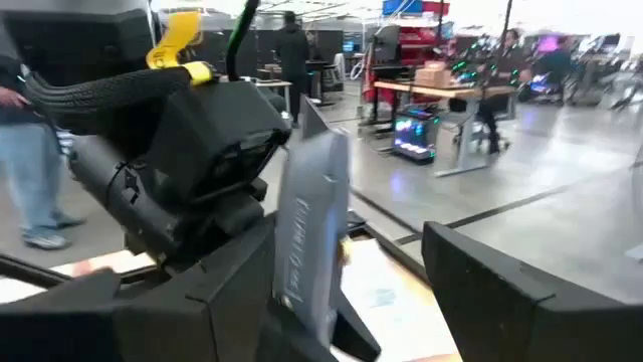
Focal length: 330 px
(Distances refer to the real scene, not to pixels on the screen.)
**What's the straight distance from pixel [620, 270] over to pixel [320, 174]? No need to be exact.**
247 cm

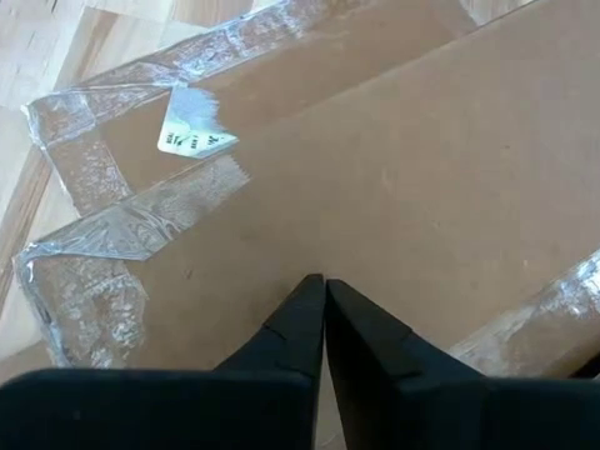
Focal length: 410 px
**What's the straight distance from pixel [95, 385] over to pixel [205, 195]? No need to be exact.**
9 cm

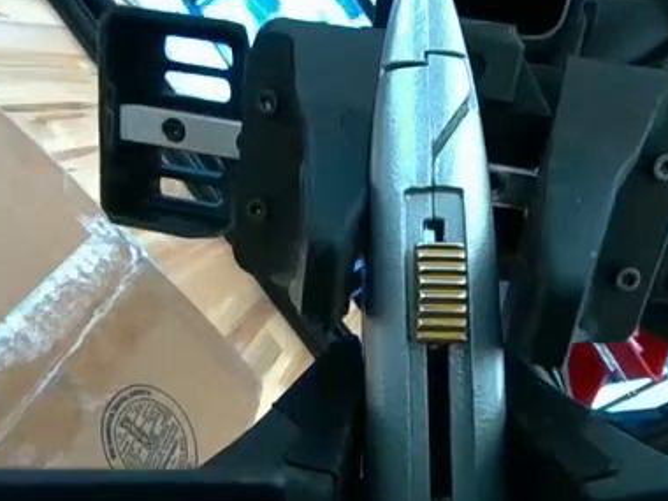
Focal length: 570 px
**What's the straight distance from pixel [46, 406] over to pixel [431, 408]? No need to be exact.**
19 cm

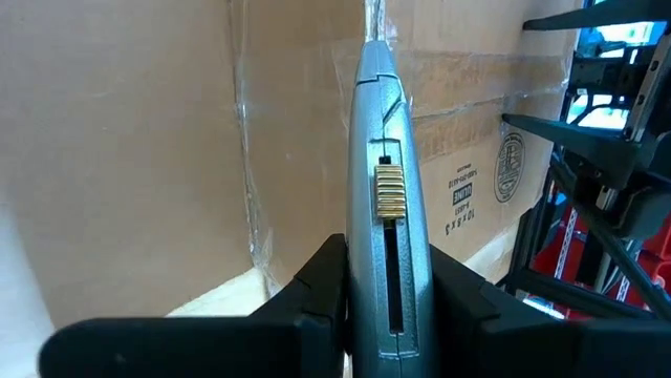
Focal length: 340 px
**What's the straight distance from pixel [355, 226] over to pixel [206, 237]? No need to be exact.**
14 cm

